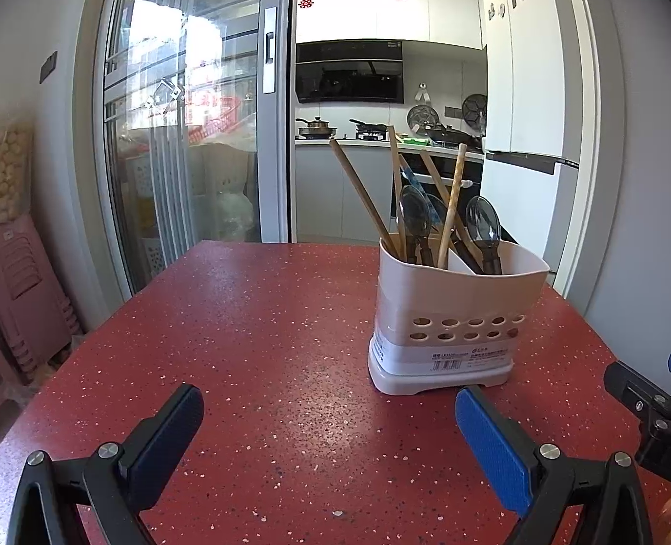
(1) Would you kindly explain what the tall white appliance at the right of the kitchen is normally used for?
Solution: It is normally used for keeping food and drinks cold.
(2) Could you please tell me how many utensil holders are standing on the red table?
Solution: There is one utensil holder on the red table.
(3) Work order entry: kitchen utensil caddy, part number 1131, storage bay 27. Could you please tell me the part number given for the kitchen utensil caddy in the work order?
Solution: Part number 1131
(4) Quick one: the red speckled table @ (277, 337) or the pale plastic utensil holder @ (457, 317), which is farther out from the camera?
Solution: The red speckled table.
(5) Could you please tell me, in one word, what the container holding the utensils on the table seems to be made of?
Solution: Plastic
